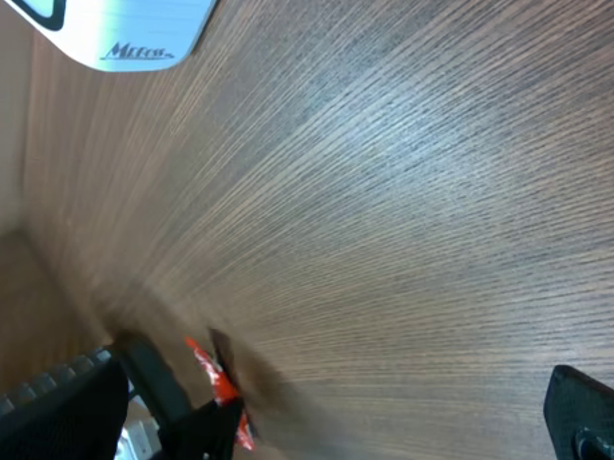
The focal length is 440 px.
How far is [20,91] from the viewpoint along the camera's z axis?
494mm

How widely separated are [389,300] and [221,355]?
0.261 metres

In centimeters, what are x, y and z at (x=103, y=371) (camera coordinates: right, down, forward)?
(-4.1, 2.8, 9.0)

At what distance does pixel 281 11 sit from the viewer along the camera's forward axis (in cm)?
19.8

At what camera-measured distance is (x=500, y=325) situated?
18.9cm

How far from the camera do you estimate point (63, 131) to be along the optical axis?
1.536 ft

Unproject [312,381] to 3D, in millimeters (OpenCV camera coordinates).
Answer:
(5, 116, 334)

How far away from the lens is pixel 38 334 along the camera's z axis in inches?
33.97

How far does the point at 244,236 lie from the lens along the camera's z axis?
1.012 feet

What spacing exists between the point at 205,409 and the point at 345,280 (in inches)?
11.01

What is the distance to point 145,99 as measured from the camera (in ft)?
1.055

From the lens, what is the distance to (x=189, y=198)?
342 millimetres

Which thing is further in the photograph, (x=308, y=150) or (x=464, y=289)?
(x=308, y=150)

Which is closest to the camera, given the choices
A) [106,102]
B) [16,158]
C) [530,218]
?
[530,218]

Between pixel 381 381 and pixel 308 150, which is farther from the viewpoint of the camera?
pixel 381 381

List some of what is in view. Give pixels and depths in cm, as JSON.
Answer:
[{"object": "scanner", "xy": [114, 19], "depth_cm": 20.1}]

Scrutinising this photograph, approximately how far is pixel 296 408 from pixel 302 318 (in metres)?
0.118

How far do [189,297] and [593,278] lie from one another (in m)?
0.360
